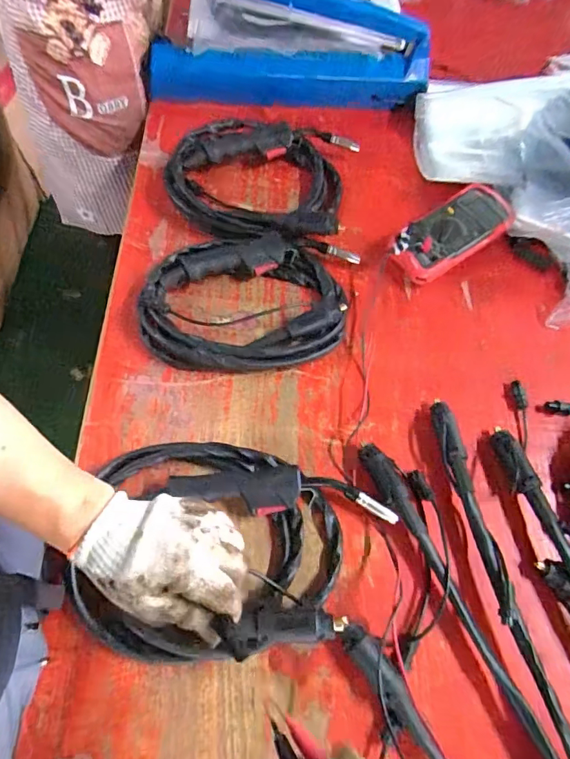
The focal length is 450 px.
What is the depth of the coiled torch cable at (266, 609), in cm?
51.8
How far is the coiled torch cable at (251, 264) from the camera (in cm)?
65.5
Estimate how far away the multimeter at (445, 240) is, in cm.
71.2
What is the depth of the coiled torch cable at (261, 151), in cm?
76.3
